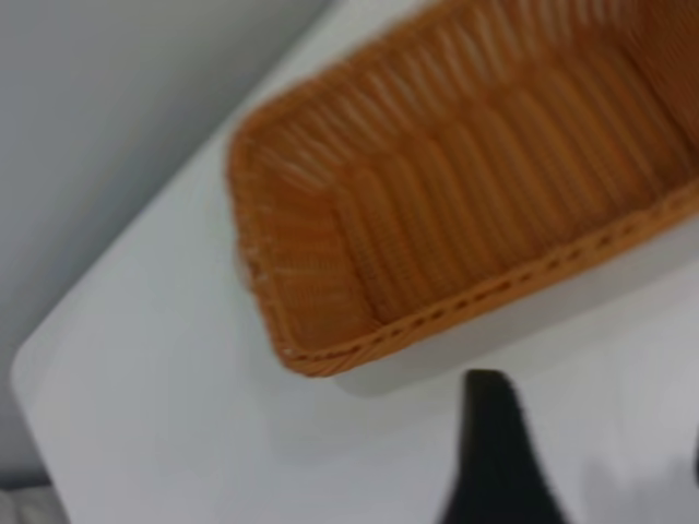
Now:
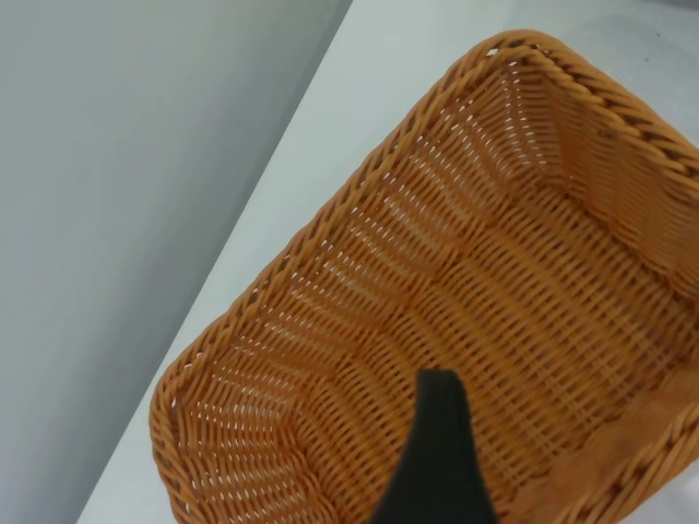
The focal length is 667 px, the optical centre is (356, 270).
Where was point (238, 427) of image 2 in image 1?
[290, 180]
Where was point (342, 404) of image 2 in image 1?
[379, 187]
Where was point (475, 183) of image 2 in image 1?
[556, 23]
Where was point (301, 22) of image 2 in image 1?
out of view
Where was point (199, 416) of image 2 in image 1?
[263, 158]
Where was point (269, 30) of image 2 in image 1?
out of view
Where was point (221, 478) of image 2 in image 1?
[275, 204]
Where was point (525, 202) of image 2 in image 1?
[588, 50]
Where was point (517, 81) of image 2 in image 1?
out of view
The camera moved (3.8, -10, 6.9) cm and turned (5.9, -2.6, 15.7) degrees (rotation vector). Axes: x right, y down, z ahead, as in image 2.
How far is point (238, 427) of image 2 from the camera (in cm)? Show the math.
Same point in image 1: (290, 180)
Lens distortion: small
With the camera's turn undone = (290, 180) rotated by (-5.9, 2.6, -15.7) degrees = (308, 265)
Parallax in y = 265 - 427 = -162 px
Pixels from centre = 265 - 270 = -5 px
Depth = (focal length * move down - pixels from centre * move ahead) / parallax = (667 * (-10) - (-5) * 6.9) / (-162) = (-6670 - (-34.5)) / (-162) = -6635.5 / (-162) = 41.0 cm
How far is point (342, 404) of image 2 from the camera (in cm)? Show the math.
Same point in image 1: (379, 187)
Lens distortion: small
With the camera's turn undone = (379, 187) rotated by (-5.9, 2.6, -15.7) degrees = (395, 248)
Parallax in y = 248 - 404 = -156 px
Pixels from centre = 248 - 270 = -22 px
Depth = (focal length * move down - pixels from centre * move ahead) / parallax = (667 * (-10) - (-22) * 6.9) / (-156) = (-6670 - (-151.8)) / (-156) = -6518.2 / (-156) = 41.8 cm
